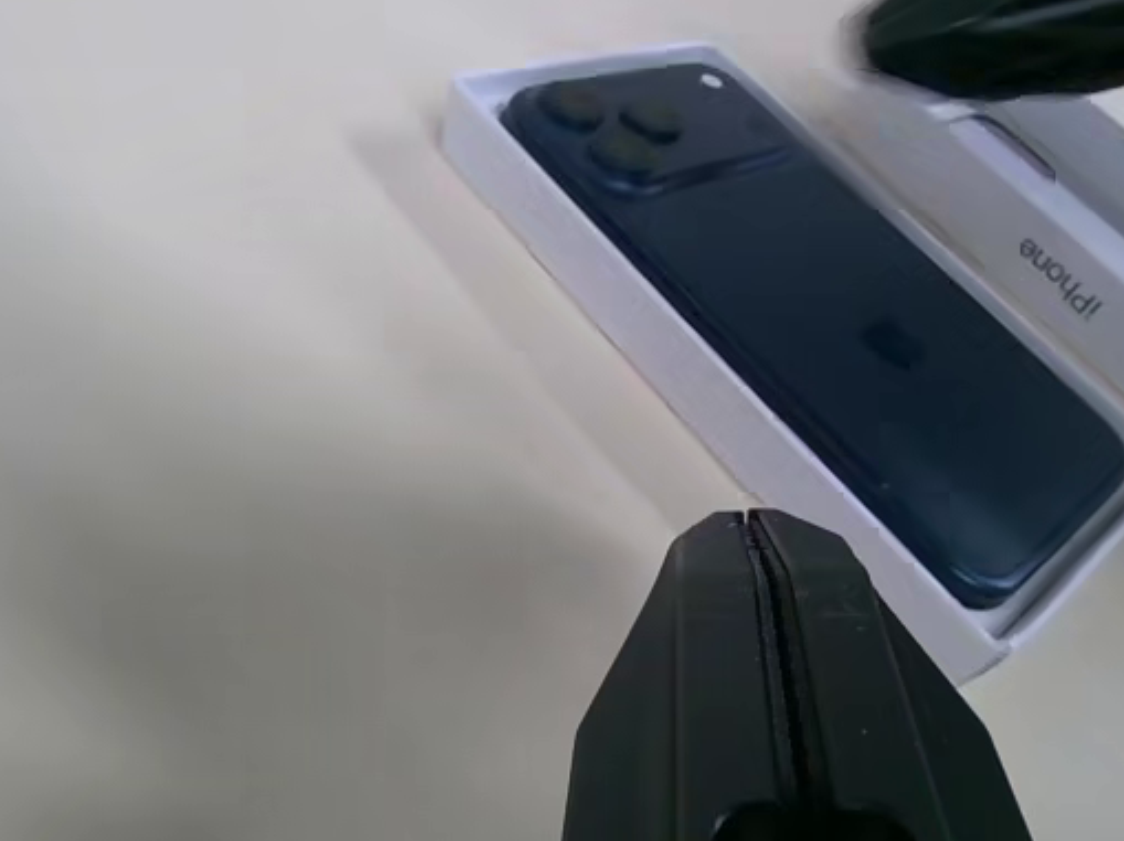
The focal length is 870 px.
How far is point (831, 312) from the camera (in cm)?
19.0
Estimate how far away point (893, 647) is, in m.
0.07
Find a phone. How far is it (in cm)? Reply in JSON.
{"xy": [963, 444], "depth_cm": 17.9}
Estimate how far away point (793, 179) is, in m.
0.22
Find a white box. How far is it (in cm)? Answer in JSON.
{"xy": [988, 186], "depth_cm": 25.7}
